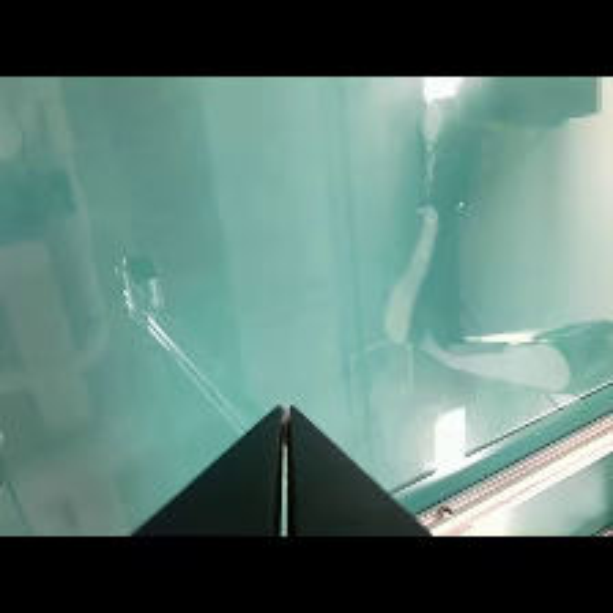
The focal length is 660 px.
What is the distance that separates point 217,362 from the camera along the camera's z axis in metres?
0.35

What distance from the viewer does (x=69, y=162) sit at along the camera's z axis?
0.28 metres

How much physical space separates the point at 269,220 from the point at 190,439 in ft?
0.41

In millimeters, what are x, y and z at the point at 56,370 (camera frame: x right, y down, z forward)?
(-108, 25, 308)

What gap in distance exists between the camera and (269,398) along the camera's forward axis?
1.217ft

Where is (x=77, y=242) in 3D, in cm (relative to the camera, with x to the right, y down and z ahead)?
(-9.2, -3.3, 29.2)

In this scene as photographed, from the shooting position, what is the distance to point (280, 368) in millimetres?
367

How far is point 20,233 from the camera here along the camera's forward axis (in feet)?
0.92

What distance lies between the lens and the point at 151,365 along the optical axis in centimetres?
33.1

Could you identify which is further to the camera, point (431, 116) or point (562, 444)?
point (562, 444)

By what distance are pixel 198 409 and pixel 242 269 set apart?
3.15 inches

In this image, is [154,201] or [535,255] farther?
[535,255]

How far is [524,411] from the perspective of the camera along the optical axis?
483mm

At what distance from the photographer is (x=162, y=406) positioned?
34.2 cm

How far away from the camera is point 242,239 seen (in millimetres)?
328

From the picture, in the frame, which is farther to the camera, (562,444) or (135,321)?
(562,444)

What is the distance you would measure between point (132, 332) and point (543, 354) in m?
0.30

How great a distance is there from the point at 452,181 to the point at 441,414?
6.21 inches

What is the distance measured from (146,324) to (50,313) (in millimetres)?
45

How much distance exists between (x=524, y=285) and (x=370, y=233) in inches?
5.28

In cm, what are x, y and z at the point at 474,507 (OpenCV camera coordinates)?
(13.7, 13.8, 47.5)
